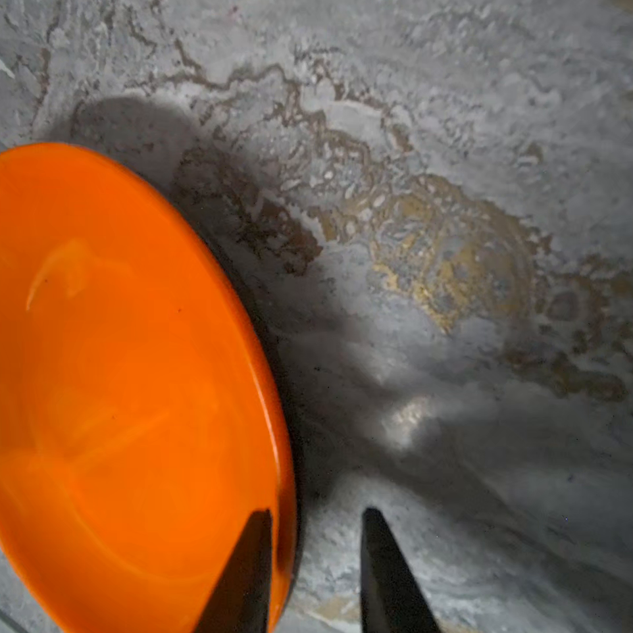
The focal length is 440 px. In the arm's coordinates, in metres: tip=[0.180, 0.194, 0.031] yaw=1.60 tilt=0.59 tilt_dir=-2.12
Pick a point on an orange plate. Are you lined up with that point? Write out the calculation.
Orange plate: pixel (120, 421)
Spot straight below the gripper: (354, 477)
Offset right in the image ≈ -0.078 m
Offset up in the image ≈ 0.000 m
Image right, in the arm's axes = (cos(yaw), sin(yaw)) = (cos(1.60), sin(1.60)) = (-0.029, 1.000)
Image up, in the arm's axes = (-sin(yaw), cos(yaw)) = (-1.000, -0.029)
Move = offset right × image right + offset up × image up = -0.078 × (-0.029, 1.000) + 0.000 × (-1.000, -0.029) = (0.002, -0.078) m
Target = tip + move = (0.180, 0.194) + (0.002, -0.078) = (0.182, 0.116) m
Length of the move = √(0.002² + (-0.078)²) = 0.078 m
Lined up (within 0.02 m)? 0.078 ≥ 0.02, so no
